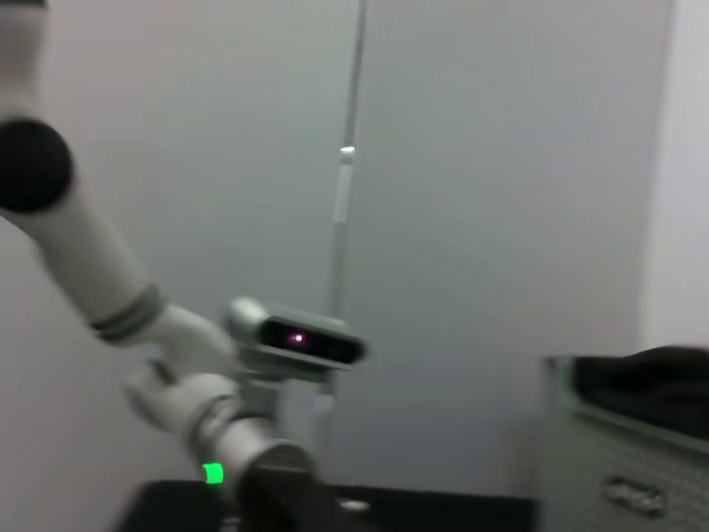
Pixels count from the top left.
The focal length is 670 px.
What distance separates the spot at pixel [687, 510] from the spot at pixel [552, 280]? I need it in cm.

It comes to 37.9 cm.

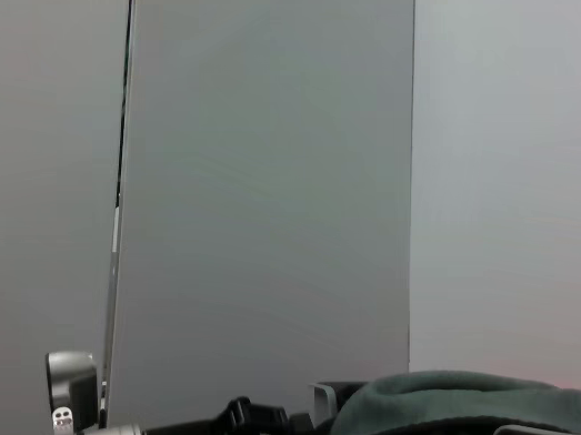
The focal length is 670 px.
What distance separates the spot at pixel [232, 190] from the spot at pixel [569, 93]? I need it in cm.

It comes to 37.2 cm.

